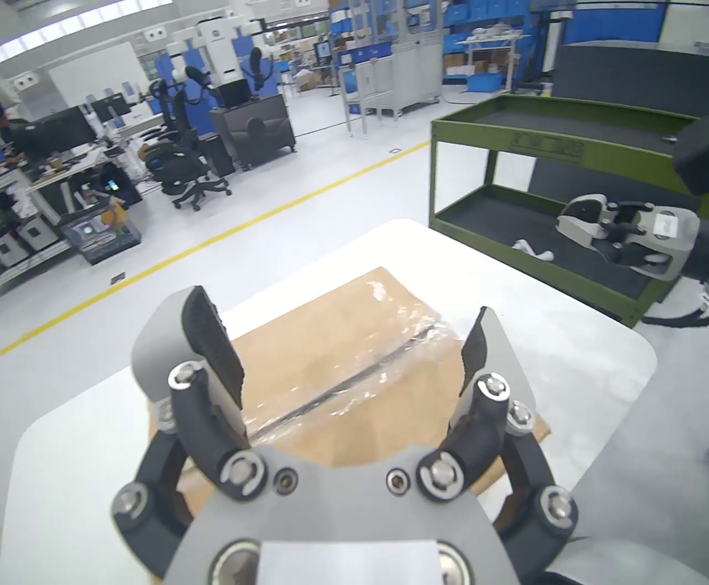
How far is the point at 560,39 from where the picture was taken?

350.1 centimetres

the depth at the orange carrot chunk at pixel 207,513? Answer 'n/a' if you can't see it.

n/a

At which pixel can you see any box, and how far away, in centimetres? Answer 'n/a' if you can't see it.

355,388, 23.4 centimetres

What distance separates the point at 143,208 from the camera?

301.9 centimetres

